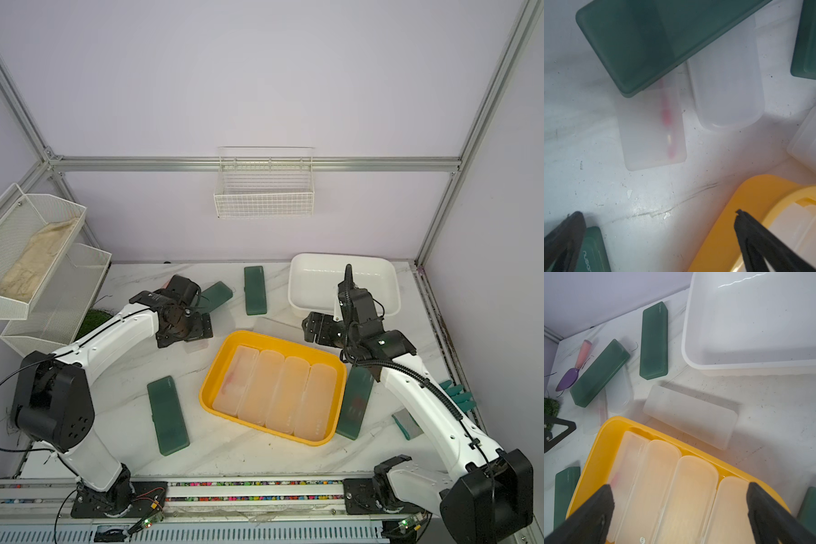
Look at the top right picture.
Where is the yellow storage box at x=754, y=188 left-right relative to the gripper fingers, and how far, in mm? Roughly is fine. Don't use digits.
right: ninety-six millimetres
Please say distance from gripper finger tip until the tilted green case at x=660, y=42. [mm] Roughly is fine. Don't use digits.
one hundred twenty-six millimetres
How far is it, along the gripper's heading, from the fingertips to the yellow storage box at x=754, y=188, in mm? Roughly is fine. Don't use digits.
fifty-six millimetres
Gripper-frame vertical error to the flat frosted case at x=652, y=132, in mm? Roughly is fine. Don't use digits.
up: seven millimetres
